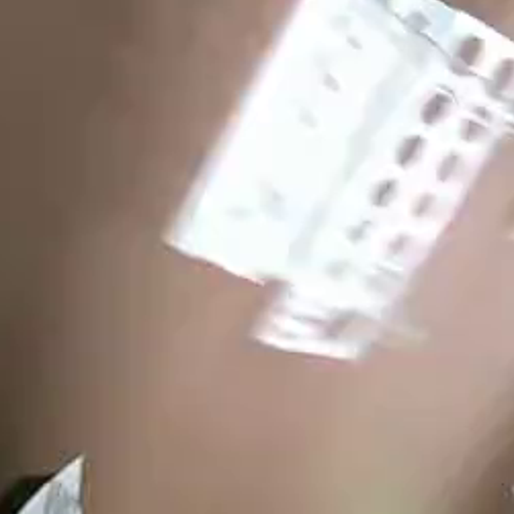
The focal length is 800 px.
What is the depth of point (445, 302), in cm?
74.0
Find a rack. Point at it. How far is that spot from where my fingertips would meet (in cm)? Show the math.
Where the fingertips would meet: pixel (299, 490), depth ≈ 15.6 cm
Rack: pixel (349, 168), depth ≈ 58.1 cm
Ahead = object depth − fingertip depth = 58.1 − 15.6 = 42.5 cm
Right of the fingertips ≈ 1.4 cm
Down from the fingertips ≈ -9.7 cm
Distance = √(ahead² + right² + down²) = √(42.5² + 1.4² + (-9.7)²) = 43.6 cm
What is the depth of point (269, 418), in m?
0.716
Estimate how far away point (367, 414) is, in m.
0.789
